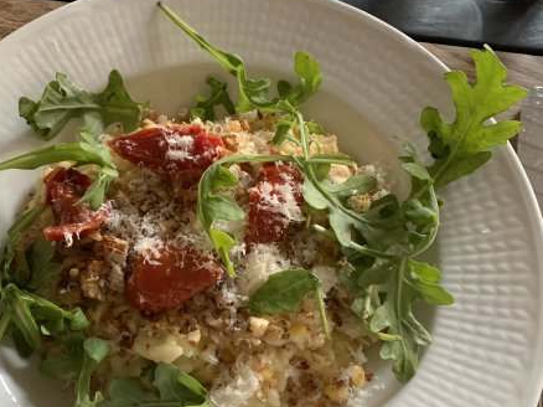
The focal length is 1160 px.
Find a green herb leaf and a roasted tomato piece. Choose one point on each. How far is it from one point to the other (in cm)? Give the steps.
Green herb leaf: pixel (47, 158), depth: about 45.1 cm
Roasted tomato piece: pixel (171, 148), depth: about 45.9 cm
Gap across the image: about 4.8 cm
Depth gap = 45.9 - 45.1 = 0.8 cm
Straight-line distance = sqrt(gap across the image^2 + depth gap^2) = sqrt(4.8^2 + 0.8^2) = 4.9 cm
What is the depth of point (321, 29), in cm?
49.5
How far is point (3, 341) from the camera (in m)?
0.448
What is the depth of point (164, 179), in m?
0.468
